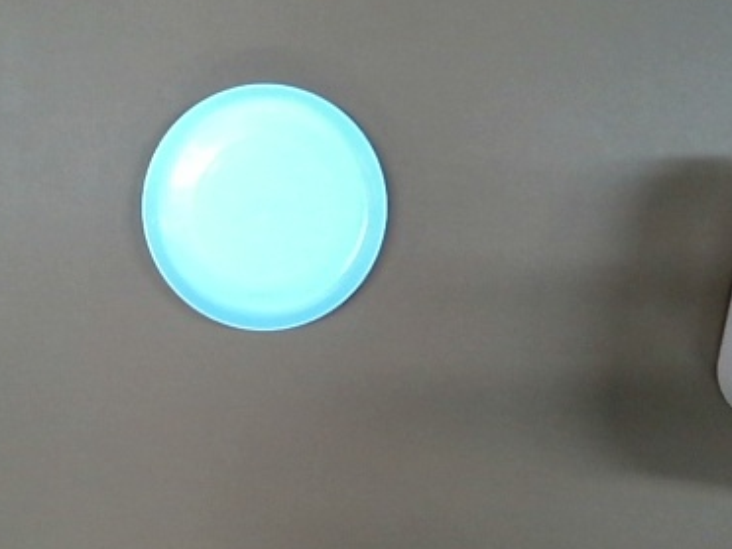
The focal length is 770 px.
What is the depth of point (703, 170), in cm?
58.1
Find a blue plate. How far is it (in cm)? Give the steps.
Pixel: (264, 185)
Edge pixels: (142, 207), (386, 207)
Size in the image = 386 - 142 = 244 px
Real size ≈ 18.5 cm
Distance from the camera = focal length × real size / size in the image = 770 × 18.5 / 244 = 58.4 cm
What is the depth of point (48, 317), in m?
0.609
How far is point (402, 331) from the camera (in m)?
0.604
